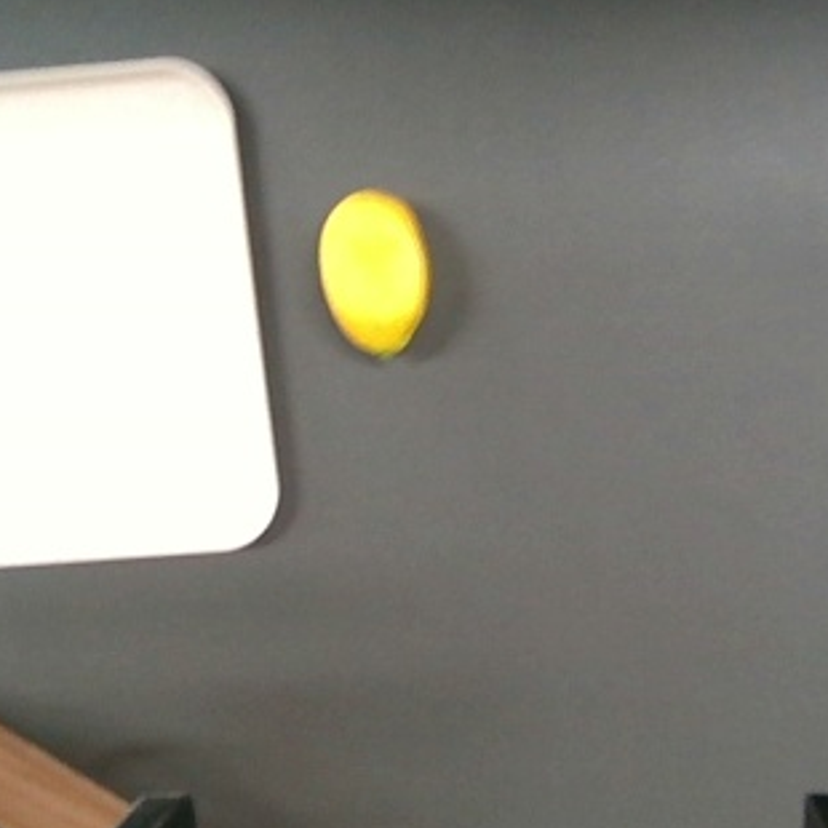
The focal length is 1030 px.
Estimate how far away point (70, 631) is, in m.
0.608
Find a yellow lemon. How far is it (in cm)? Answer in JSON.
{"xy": [372, 252], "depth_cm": 53.0}
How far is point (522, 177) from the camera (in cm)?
56.1
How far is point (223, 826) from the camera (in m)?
0.630
